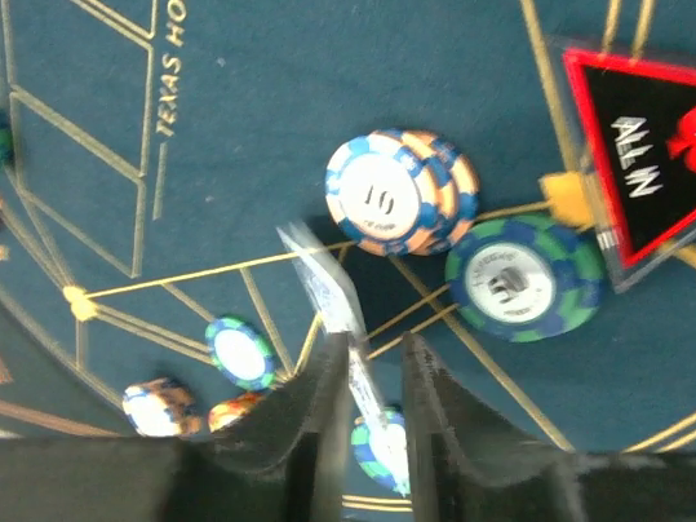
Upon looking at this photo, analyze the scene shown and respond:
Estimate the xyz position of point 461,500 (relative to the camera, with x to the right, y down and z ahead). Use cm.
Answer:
(0.9, 2.0, 4.5)

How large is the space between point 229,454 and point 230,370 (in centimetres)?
21.0

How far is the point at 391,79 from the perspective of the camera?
169 millimetres

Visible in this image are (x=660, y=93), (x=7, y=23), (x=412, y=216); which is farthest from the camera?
(x=7, y=23)

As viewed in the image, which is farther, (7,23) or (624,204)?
(7,23)

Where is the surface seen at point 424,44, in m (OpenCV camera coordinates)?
(0.022, -0.061, 0.159)

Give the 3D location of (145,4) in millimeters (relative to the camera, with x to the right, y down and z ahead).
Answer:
(-74, -93, 210)

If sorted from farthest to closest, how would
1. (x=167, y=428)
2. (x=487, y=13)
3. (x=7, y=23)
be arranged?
(x=167, y=428), (x=7, y=23), (x=487, y=13)

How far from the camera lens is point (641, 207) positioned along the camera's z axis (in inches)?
5.45

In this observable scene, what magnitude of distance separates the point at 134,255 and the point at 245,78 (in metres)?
0.13

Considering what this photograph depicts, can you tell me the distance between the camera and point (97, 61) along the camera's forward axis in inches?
9.37

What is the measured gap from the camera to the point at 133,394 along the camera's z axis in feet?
1.01

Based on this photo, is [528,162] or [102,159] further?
[102,159]

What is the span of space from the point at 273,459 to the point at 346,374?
0.05 m

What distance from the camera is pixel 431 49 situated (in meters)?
0.16

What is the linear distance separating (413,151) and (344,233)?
0.05m

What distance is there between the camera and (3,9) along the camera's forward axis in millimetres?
257

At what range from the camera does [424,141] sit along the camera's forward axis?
167 millimetres

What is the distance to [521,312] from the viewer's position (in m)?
0.17

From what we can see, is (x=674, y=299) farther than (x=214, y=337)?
No

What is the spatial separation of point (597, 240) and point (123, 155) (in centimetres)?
20.1

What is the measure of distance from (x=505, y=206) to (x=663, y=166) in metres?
0.05

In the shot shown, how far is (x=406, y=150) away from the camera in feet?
0.55
